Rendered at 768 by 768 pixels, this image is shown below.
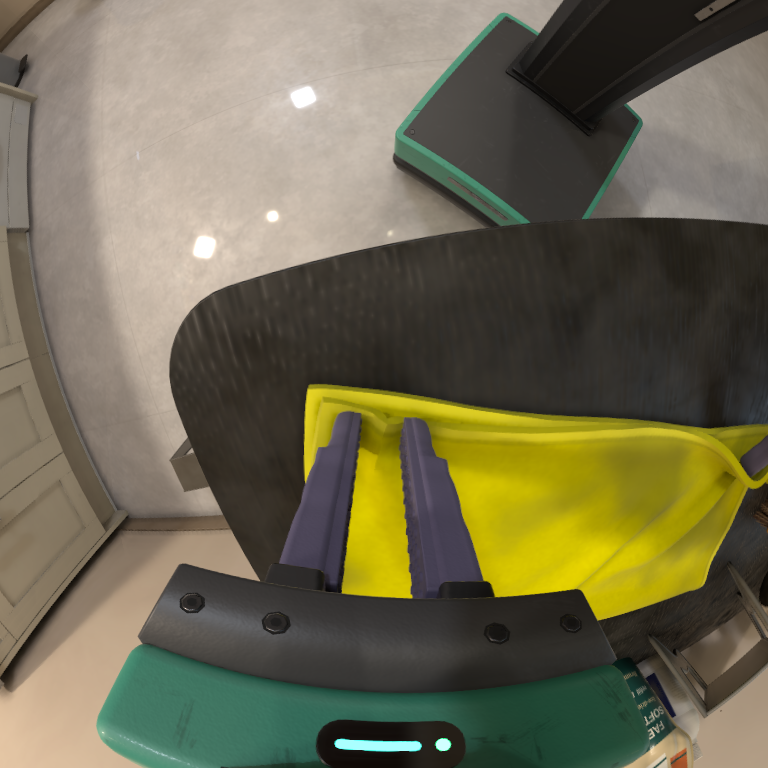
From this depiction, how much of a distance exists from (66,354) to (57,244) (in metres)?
0.391

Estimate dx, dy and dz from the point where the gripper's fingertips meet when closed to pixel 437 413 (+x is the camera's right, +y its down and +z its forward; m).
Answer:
(0.027, -0.008, 0.000)

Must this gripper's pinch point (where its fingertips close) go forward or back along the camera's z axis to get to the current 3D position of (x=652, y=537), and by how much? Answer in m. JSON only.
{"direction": "forward", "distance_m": 0.028}

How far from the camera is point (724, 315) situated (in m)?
0.153

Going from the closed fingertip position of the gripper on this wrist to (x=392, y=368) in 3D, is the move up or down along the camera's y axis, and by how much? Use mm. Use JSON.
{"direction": "up", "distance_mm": 29}

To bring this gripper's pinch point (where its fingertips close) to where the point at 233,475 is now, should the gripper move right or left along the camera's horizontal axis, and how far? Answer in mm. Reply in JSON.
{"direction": "left", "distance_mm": 84}

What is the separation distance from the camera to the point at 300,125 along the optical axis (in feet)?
2.348

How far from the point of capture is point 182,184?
753 millimetres

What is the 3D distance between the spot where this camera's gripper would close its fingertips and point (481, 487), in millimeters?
64

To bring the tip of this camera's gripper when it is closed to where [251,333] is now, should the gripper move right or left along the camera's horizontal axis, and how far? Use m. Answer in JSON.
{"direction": "left", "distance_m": 0.062}

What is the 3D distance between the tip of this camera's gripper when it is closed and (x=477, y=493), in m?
0.065

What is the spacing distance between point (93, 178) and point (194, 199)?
0.446 m

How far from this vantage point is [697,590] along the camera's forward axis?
242 millimetres

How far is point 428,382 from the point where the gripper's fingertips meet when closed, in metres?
0.032

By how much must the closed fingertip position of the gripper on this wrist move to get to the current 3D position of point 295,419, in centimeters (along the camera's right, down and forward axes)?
(-4.3, -0.4, 0.7)

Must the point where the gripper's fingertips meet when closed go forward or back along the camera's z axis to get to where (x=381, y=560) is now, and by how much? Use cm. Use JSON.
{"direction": "forward", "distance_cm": 2.9}

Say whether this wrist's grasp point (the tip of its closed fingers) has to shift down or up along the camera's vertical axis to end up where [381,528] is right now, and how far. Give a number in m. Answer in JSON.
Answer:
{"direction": "down", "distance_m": 0.059}

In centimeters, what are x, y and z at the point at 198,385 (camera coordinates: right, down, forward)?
(-9.7, 0.1, 16.9)

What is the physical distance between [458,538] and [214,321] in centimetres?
14.5

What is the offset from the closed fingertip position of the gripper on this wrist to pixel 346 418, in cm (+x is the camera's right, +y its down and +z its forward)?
(-1.5, -0.7, -1.3)
